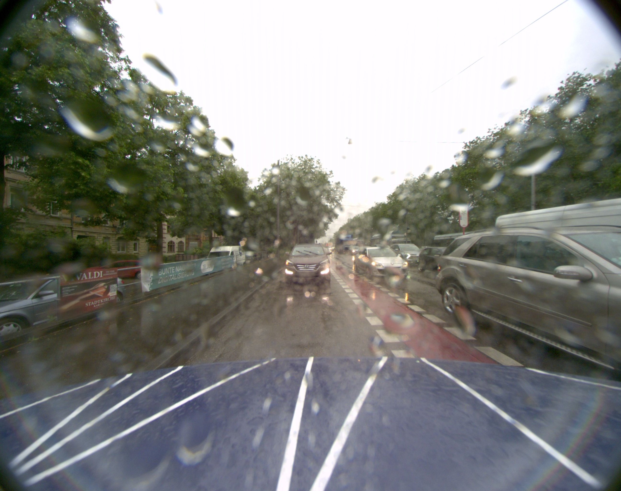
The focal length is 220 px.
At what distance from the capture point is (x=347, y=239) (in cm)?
4209

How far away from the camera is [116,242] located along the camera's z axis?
3004cm

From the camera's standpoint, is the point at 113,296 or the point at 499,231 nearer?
the point at 113,296

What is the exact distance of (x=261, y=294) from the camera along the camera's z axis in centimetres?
770

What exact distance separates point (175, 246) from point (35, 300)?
141ft

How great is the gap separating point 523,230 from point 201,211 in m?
21.5

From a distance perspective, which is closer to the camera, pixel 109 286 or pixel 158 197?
pixel 109 286

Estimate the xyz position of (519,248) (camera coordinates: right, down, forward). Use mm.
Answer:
(3070, 1, 3229)

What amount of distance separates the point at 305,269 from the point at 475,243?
5407 mm

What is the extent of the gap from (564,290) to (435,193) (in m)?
64.3

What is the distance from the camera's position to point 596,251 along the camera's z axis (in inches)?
106

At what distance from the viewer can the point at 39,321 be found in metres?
5.20

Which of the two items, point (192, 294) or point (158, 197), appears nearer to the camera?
point (192, 294)

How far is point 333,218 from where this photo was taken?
48.9 metres

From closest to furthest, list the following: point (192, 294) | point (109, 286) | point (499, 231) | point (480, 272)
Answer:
point (480, 272) < point (109, 286) < point (499, 231) < point (192, 294)

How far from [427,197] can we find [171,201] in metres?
50.3

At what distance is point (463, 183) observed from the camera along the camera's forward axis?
35949 millimetres

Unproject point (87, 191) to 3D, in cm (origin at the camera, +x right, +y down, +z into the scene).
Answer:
(-804, -203, 782)

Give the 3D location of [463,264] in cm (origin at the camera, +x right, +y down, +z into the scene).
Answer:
(302, 33, 433)

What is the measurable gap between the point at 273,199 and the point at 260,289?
3480cm

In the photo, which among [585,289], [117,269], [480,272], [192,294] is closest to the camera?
[585,289]

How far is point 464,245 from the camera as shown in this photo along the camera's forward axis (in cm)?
447

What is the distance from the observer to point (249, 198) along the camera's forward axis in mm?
32918
